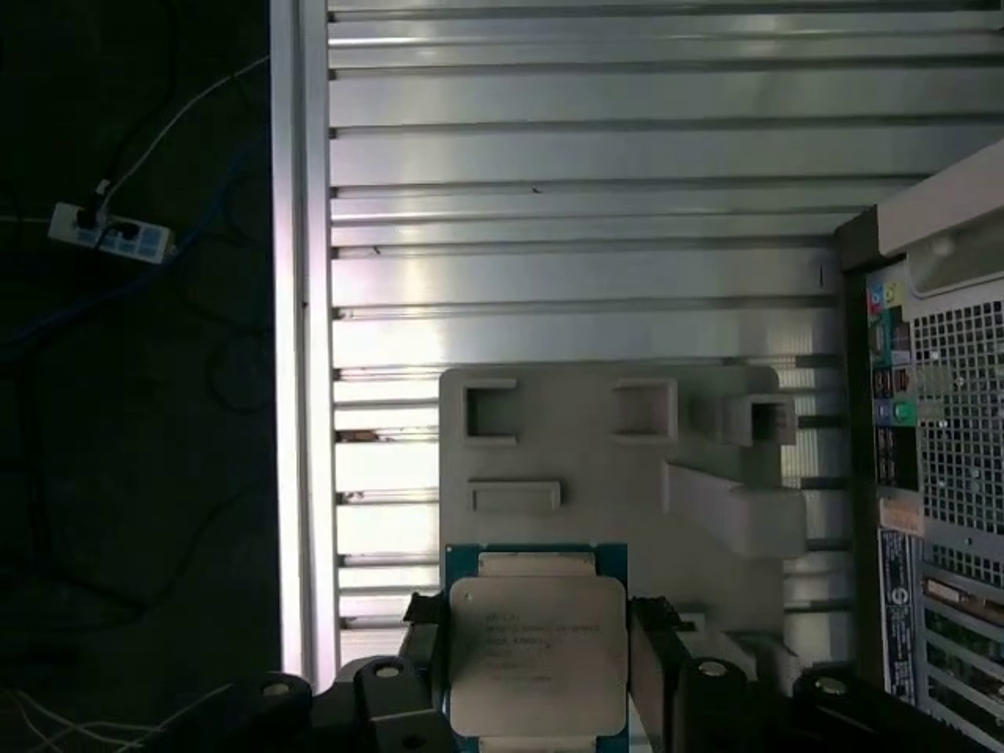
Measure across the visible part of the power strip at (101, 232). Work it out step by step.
True span ≈ 25.1 cm
Edge pixels: (51, 220), (173, 249)
Apparent span = √((173 − 51)² + (249 − 220)²) = 125 px
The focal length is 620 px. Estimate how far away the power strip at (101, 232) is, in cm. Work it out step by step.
Depth = focal length × true span ÷ apparent span = 620 × 25.1 ÷ 125 = 124.5 cm
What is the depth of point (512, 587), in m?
0.143
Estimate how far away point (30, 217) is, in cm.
122.3
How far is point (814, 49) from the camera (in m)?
0.412
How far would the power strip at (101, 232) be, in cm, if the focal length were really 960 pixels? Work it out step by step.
Depth = focal length × true span ÷ apparent span = 960 × 25.1 ÷ 125 = 192.8 cm
